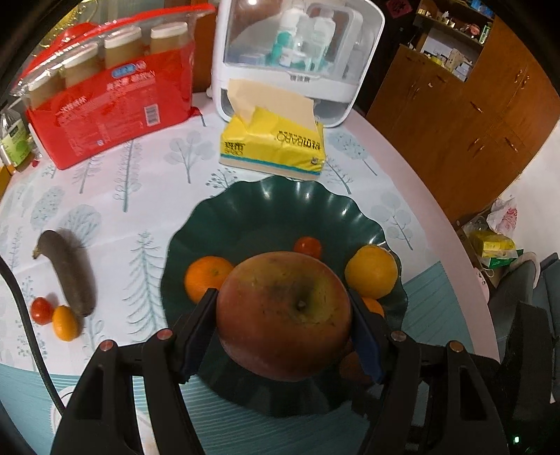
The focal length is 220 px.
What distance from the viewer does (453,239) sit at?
302 millimetres

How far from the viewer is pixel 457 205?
1.154 meters

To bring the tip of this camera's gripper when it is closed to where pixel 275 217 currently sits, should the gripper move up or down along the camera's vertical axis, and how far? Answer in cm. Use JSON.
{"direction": "up", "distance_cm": 5.6}

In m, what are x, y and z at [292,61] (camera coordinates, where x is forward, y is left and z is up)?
(0.243, -0.020, 0.264)

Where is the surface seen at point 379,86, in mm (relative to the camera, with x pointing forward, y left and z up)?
(1464, -924, 1388)

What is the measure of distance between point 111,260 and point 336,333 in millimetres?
226

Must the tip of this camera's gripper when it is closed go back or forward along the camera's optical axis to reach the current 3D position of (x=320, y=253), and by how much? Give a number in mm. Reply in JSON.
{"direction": "forward", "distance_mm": 71}

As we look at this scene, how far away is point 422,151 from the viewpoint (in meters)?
1.314

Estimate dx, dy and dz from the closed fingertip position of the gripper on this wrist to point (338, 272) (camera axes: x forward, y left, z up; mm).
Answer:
(86, -62, -1)

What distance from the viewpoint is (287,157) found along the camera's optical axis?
0.826 ft

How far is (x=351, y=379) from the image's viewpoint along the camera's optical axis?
0.130 m

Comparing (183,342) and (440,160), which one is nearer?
(183,342)

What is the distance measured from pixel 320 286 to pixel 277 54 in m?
0.336

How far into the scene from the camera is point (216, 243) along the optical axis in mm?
205

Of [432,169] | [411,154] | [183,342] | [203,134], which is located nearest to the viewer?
[183,342]

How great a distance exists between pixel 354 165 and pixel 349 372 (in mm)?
305

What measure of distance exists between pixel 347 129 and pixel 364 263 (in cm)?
33.4

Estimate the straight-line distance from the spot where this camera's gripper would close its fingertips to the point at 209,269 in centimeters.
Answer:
6.1

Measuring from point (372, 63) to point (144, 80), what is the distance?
1.976 m

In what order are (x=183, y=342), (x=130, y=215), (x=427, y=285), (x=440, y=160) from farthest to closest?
(x=440, y=160), (x=427, y=285), (x=130, y=215), (x=183, y=342)

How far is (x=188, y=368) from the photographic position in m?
0.063

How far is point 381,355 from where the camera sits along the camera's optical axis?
64mm

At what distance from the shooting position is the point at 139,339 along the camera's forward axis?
150 mm

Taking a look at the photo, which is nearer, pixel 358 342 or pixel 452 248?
pixel 358 342

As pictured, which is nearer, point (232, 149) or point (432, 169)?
point (232, 149)

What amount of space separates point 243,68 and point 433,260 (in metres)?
0.390

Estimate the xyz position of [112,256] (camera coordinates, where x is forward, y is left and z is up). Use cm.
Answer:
(18.1, 17.9, -2.1)
